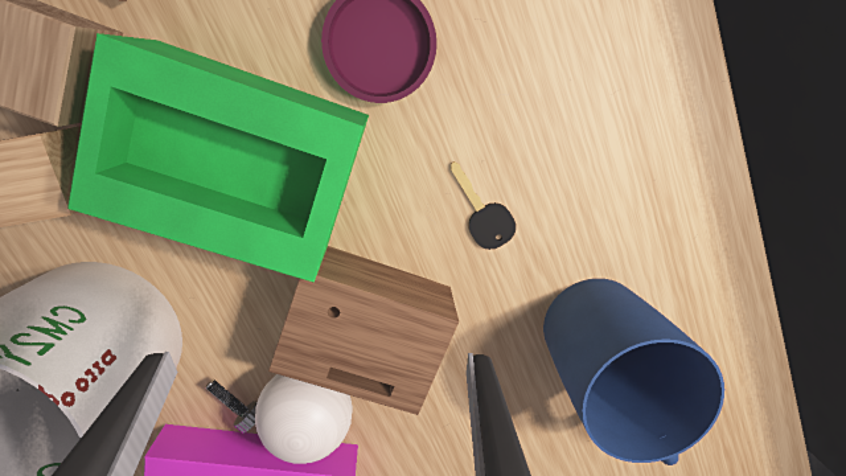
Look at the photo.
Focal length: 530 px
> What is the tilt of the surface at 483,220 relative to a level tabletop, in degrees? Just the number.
1
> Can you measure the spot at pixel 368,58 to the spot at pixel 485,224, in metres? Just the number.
0.11
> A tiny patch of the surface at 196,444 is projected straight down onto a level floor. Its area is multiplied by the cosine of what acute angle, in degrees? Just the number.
90
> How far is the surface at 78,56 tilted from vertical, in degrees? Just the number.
0
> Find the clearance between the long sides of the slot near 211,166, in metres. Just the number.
0.04
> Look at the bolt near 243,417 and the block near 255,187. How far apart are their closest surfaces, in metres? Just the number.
0.10
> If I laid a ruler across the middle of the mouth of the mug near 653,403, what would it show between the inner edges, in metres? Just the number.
0.07
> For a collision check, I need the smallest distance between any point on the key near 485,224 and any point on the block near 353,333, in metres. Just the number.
0.03
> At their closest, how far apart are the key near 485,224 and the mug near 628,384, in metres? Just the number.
0.05
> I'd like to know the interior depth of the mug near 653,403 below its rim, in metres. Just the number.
0.08
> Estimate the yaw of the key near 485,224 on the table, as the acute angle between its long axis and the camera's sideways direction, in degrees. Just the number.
58
